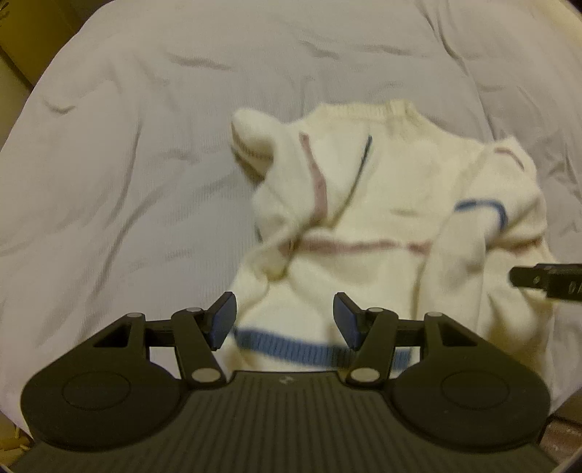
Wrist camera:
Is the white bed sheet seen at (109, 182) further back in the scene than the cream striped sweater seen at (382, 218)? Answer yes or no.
Yes.
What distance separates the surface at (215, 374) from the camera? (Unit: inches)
The surface at (215, 374) sits about 2.4 inches away.
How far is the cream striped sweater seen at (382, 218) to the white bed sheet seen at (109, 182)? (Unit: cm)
Just about 34.8 centimetres.
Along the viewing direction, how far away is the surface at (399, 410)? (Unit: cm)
The surface at (399, 410) sits about 4.6 centimetres away.
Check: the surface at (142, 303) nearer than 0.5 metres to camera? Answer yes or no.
Yes.
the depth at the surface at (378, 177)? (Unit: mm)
It's 293 millimetres away.
